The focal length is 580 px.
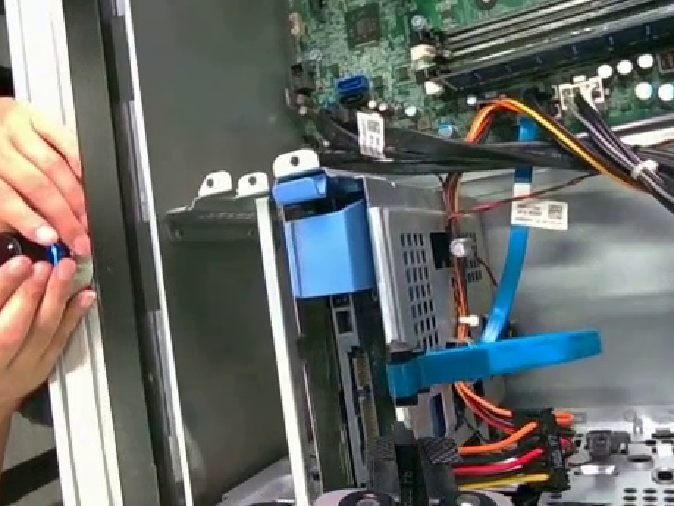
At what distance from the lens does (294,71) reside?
1.140 feet

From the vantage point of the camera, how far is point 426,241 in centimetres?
23.4

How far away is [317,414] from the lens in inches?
7.86

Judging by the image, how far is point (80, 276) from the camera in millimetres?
463

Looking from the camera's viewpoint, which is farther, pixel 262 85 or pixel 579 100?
pixel 262 85

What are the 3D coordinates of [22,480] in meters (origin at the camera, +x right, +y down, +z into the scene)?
(-0.434, 0.315, 0.832)

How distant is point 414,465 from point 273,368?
0.544 feet

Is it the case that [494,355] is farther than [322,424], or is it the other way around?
[322,424]

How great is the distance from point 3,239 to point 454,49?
35.9 centimetres

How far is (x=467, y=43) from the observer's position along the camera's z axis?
299 millimetres

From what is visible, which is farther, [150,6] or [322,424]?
[150,6]

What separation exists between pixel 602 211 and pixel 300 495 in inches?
8.09

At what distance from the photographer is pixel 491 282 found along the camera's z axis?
0.951 ft

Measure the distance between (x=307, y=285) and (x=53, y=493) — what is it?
1391 millimetres

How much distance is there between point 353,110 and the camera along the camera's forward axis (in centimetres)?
33.7

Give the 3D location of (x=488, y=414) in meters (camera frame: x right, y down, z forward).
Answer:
(0.060, 0.064, 0.227)

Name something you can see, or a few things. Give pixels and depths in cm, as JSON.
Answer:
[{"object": "small dark round knob", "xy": [21, 247], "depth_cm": 44.6}]

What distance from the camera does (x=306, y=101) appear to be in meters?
0.347
